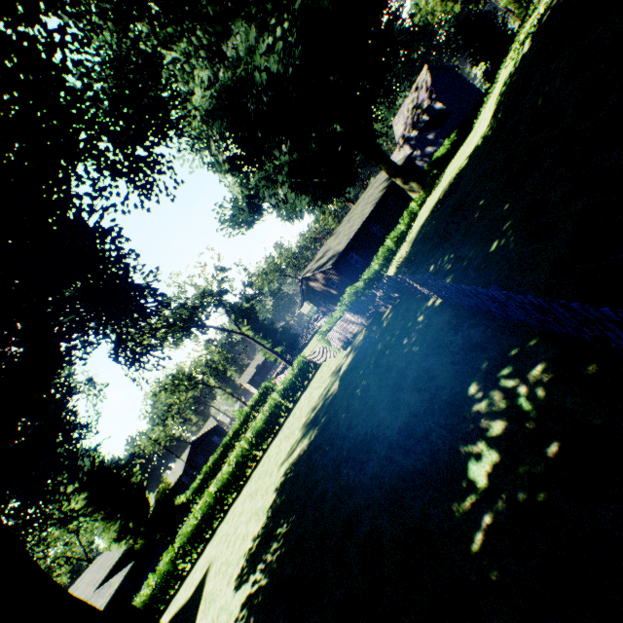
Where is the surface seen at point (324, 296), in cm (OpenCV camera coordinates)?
(160, -184, 3803)

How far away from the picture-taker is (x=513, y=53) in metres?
13.4

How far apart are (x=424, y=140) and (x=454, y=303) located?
53.0 metres

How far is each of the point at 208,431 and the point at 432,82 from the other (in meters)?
80.0

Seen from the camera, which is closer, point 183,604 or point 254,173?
point 183,604

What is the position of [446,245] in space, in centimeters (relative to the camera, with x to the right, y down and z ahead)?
(500, -244, 1155)

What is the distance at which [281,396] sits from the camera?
26.8 m

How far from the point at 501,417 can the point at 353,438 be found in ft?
19.2

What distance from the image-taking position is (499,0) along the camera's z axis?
2458 inches

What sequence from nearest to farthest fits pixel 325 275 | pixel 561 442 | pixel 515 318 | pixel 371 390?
pixel 561 442
pixel 515 318
pixel 371 390
pixel 325 275

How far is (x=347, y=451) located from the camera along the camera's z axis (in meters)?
10.7

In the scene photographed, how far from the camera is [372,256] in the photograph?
1342 inches

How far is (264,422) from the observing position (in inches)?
1019

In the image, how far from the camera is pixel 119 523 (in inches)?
1340

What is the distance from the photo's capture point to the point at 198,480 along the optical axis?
45.1m

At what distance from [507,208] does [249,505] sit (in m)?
19.6

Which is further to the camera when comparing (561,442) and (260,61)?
(260,61)

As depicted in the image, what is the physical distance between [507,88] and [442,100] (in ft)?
160

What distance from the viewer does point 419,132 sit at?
2003 inches

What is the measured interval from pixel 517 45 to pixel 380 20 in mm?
19417

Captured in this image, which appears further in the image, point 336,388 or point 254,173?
point 254,173

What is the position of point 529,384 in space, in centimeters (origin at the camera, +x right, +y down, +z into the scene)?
(379, 126, 543)

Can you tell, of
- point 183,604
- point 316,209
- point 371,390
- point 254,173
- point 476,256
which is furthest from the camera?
point 316,209
